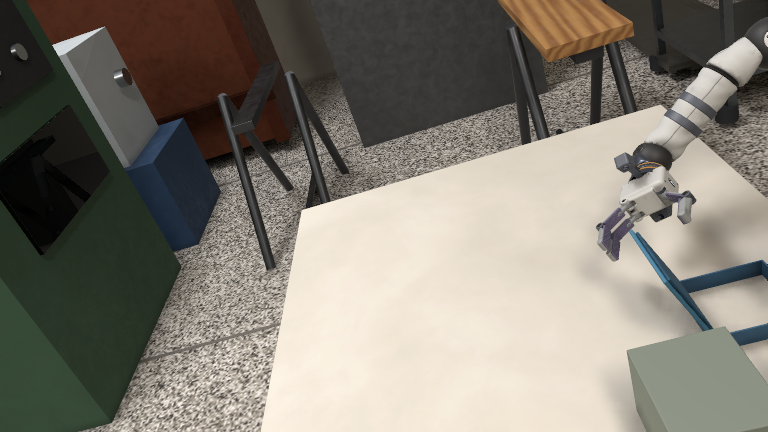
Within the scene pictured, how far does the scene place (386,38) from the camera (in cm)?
375.0

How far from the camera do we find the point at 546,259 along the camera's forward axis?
126.9 centimetres

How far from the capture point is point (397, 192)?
170.4 cm

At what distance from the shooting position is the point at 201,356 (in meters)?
2.747

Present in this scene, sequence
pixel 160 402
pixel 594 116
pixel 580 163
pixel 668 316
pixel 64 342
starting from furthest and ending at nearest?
pixel 594 116, pixel 160 402, pixel 64 342, pixel 580 163, pixel 668 316

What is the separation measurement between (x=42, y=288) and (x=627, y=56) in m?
3.490

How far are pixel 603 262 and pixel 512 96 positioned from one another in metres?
2.884

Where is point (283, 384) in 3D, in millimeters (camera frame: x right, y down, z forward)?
(-189, 317, 1200)

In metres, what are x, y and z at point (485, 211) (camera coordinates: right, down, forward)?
(0.237, -0.010, 1.488)

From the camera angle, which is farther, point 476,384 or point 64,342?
point 64,342

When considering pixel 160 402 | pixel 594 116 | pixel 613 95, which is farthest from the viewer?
pixel 613 95

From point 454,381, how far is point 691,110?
24.60 inches

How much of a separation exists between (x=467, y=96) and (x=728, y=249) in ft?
9.575

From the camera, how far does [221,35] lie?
406.8 cm

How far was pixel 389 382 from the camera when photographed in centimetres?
111.8

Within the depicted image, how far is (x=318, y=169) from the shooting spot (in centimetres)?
311.3

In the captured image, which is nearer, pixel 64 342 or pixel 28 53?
pixel 64 342

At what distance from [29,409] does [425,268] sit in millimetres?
1976

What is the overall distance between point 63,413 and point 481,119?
2.696 m

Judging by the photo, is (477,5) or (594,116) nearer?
(594,116)

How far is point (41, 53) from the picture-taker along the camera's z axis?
2738mm

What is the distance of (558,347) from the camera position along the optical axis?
41.86 inches

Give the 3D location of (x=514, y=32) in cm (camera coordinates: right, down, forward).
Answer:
(53.6, -75.3, 262.0)
